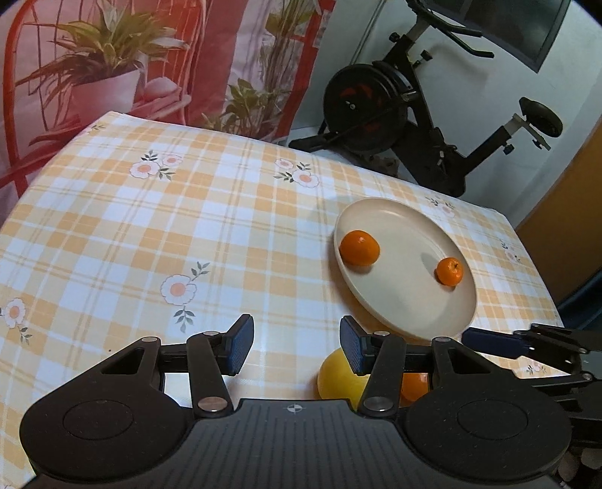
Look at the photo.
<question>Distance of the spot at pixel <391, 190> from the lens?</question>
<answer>About 42.3 cm.</answer>
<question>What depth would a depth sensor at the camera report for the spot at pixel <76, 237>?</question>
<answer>About 21.5 cm.</answer>
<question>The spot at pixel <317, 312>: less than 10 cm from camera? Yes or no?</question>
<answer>No.</answer>
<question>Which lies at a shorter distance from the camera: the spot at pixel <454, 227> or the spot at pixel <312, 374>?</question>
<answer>The spot at pixel <312, 374>.</answer>
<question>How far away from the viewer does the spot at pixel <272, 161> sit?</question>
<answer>About 37.7 cm.</answer>
